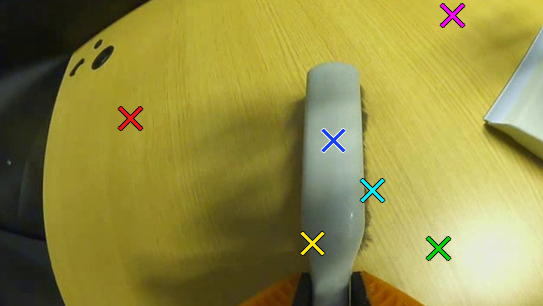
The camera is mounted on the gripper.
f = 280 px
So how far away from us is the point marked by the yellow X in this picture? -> Maybe 0.126 m.
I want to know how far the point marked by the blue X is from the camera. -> Approximately 0.141 m.
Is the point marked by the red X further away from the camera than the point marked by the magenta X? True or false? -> true
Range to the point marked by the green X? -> 0.154 m.
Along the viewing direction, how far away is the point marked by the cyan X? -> Somewhere near 0.186 m.
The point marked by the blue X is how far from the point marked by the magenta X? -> About 0.238 m, straight-line.
